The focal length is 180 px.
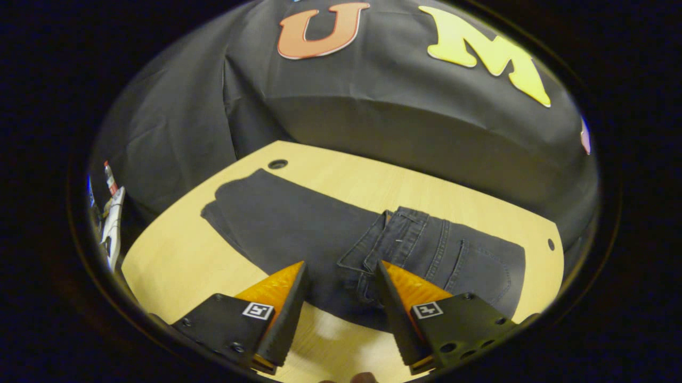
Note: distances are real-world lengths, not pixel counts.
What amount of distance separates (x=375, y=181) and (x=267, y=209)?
9.26 inches

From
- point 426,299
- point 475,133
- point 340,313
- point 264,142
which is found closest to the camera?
point 426,299

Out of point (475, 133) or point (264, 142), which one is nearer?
point (475, 133)

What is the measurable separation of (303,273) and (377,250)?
0.11m

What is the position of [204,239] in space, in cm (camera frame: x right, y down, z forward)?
(-25.4, 9.1, 22.9)

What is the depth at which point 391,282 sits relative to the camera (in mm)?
105

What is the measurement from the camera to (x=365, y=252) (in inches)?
8.32

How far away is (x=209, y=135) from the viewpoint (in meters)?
0.44

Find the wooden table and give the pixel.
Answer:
(176, 260)

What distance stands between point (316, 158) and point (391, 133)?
0.700 feet

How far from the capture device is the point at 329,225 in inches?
10.26

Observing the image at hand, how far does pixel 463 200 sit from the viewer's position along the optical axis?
1.073ft

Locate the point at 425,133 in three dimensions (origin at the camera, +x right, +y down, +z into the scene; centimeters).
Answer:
(19.5, -16.6, 33.6)

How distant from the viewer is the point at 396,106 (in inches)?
12.55

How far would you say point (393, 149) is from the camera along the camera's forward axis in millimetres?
411

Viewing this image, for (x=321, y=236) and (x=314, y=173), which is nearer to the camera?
(x=321, y=236)

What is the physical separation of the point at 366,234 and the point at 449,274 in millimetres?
137

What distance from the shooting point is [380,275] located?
128 millimetres
